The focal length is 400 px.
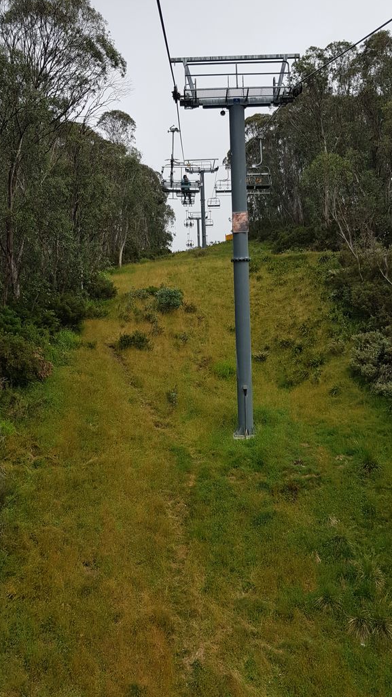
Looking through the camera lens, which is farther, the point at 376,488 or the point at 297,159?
the point at 297,159

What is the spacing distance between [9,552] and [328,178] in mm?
25210

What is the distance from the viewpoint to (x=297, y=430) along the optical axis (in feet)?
35.9

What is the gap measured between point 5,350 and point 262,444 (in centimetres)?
791

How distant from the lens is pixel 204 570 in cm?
709

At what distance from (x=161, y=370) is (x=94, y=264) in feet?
33.5

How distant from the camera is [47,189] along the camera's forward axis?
1713cm

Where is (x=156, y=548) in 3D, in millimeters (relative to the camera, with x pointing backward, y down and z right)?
(-7498, 3769, -745)

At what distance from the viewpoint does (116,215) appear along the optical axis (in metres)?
34.5

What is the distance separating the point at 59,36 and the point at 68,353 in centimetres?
1304

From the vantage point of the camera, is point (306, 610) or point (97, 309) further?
point (97, 309)

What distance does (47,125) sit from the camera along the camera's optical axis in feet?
53.5

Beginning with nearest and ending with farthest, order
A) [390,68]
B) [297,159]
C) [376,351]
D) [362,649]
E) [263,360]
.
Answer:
1. [362,649]
2. [376,351]
3. [263,360]
4. [390,68]
5. [297,159]

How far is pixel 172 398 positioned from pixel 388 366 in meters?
6.64

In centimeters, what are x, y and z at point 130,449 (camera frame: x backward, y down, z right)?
(-1036, 264, -172)

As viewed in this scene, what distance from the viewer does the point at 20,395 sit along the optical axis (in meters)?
11.3

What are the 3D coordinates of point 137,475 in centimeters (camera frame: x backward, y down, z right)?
(-943, 301, -139)

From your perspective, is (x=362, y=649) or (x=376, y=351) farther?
(x=376, y=351)

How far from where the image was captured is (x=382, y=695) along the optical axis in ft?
16.4

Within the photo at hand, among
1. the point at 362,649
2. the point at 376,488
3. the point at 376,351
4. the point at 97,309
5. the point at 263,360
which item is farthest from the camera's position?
the point at 97,309

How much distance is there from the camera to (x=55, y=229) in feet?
58.2

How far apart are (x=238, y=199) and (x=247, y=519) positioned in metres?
7.52

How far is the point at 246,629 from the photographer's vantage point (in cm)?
601
